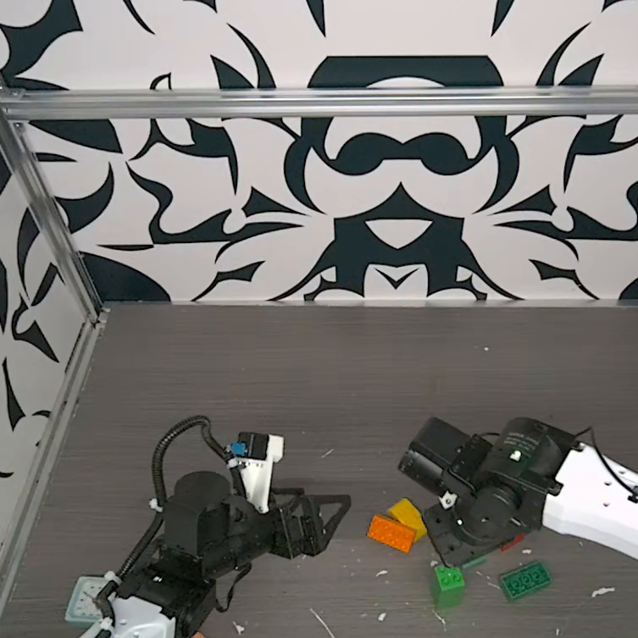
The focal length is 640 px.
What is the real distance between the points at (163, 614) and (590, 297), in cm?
100.5
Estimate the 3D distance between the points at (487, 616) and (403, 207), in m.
0.67
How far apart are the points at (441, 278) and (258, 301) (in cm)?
35.7
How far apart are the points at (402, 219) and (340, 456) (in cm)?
42.9
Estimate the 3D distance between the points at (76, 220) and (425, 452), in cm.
84.5
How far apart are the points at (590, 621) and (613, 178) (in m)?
0.69
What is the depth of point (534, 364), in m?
1.18
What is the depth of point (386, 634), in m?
0.86
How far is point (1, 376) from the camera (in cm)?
99.2
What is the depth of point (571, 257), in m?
1.20
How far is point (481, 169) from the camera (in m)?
1.05
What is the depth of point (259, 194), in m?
1.09
